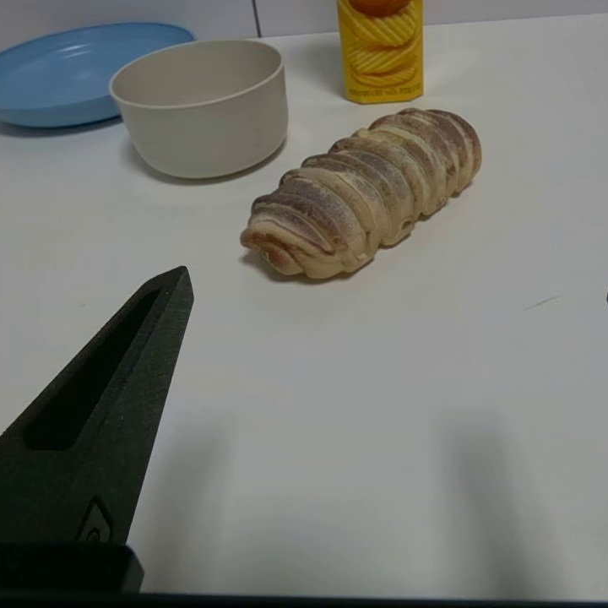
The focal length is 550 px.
In reality, the beige bowl at [202, 106] is 4.0 inches wide.
The breadth of the striped bread roll at [363, 192] is about 2.5 inches.
Ranking the beige bowl at [202, 106] and the blue plate at [67, 71] by depth, the farther comes out as the blue plate.
A straight line from the striped bread roll at [363, 192] to the beige bowl at [202, 106] would be 4.7 inches long.
